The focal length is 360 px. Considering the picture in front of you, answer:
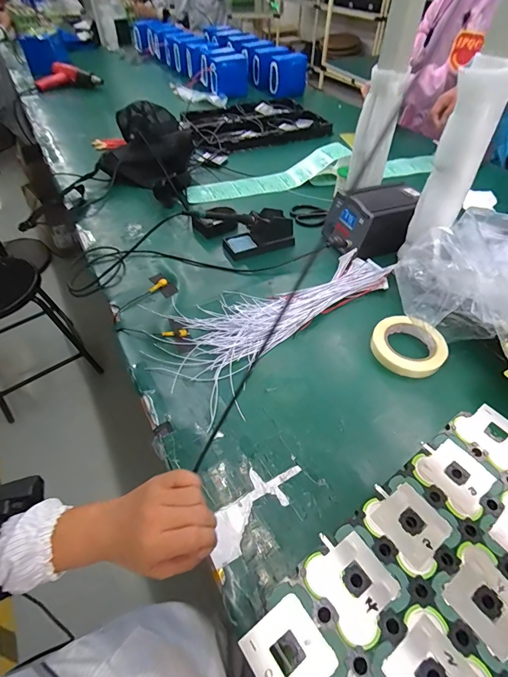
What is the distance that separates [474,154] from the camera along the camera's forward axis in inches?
22.92

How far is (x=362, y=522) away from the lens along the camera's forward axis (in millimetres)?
307

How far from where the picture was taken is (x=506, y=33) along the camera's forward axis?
0.490m

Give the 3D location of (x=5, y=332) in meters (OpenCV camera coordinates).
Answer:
(-0.944, -0.024, 1.386)

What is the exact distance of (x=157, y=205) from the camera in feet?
3.145

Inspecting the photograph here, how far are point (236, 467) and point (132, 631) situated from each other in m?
0.268

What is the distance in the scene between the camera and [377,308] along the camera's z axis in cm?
68.2

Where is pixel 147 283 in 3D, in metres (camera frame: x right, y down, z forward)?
(-0.212, -0.109, 0.726)

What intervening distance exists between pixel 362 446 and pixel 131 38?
2.548 meters

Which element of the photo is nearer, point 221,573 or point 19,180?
point 221,573

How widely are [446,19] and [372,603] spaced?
1.584m

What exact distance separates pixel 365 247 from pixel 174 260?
0.394 meters

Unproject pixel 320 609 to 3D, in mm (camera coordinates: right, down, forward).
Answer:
(49, 198, 266)

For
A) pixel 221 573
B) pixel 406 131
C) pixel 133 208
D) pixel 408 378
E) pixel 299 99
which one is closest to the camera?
pixel 221 573

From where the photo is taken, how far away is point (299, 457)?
1.601 feet

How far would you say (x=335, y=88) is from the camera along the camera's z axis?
7.755ft

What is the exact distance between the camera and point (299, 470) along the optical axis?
1.567 ft

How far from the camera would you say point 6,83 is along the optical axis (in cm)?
188.5

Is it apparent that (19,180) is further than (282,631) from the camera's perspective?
Yes

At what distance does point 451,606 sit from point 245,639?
15.3 centimetres

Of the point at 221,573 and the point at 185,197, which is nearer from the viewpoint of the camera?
the point at 221,573

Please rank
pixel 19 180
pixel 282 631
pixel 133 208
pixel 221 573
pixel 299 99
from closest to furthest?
1. pixel 282 631
2. pixel 221 573
3. pixel 133 208
4. pixel 299 99
5. pixel 19 180

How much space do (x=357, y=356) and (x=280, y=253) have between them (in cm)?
29.9
